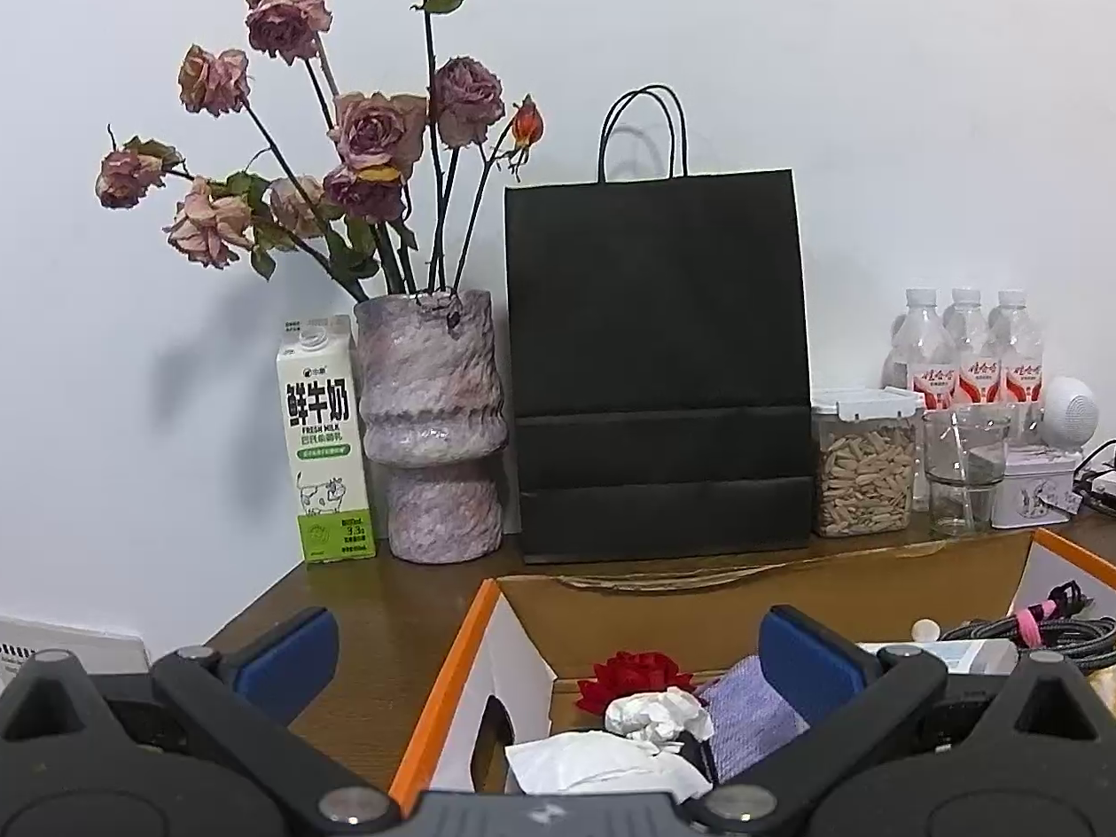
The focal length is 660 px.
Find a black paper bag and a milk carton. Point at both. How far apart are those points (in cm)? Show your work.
Black paper bag: pixel (658, 370), depth ~ 55.6 cm
Milk carton: pixel (325, 445), depth ~ 60.5 cm
Offset in the image plane ~ 31.1 cm
Depth offset = 60.5 - 55.6 = 4.9 cm
Distance = sqrt(offset in the image plane**2 + depth offset**2) = sqrt(31.1**2 + 4.9**2) = 31.5 cm
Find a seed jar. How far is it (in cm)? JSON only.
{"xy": [863, 467], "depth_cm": 55.2}
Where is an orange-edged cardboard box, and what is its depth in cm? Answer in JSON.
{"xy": [442, 689], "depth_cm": 23.6}
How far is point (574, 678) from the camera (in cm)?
35.7
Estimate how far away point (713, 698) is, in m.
0.32
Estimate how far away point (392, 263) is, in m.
0.54
